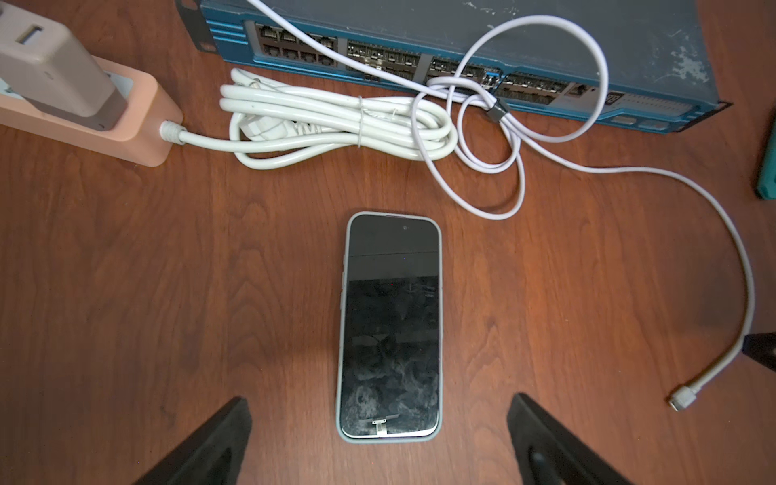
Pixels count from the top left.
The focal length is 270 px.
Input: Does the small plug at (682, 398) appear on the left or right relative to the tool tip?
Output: The answer is right.
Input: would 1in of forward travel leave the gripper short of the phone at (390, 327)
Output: yes
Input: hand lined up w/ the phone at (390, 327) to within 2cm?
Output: no
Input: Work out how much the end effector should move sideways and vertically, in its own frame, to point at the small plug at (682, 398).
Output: Go 10.1in to the right and 4.8in down.
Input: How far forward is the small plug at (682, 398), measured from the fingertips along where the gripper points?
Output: About 3.6in.
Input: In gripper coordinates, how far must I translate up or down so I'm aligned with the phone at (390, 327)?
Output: Shift 1.8in down.
